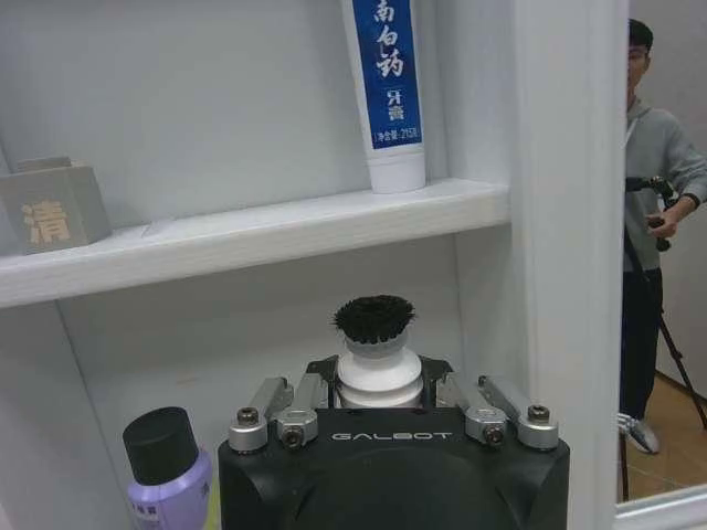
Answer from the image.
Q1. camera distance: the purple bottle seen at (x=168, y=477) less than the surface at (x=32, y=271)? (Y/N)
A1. N

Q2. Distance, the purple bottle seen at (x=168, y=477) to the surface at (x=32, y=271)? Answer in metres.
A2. Estimated: 0.115 m.

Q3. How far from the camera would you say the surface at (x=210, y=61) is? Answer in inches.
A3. Somewhere near 9.7 in.

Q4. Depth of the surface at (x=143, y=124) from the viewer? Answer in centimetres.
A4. It's 24.9 cm away.

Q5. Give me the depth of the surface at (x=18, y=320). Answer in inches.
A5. Close to 9.0 in.

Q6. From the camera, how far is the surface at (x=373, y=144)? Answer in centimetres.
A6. It's 23.3 cm away.

